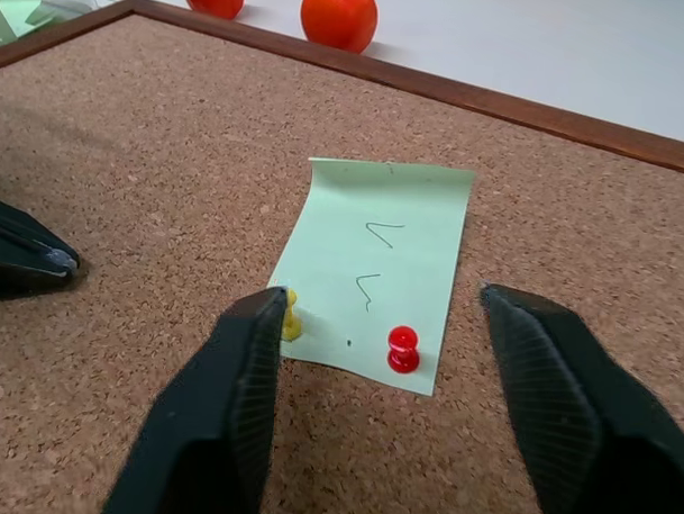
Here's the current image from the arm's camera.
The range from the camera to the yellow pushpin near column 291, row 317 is 0.113 m.
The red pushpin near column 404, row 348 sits 0.100 m from the camera.
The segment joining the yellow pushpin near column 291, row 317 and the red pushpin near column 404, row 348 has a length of 0.031 m.
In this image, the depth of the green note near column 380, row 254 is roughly 0.133 m.
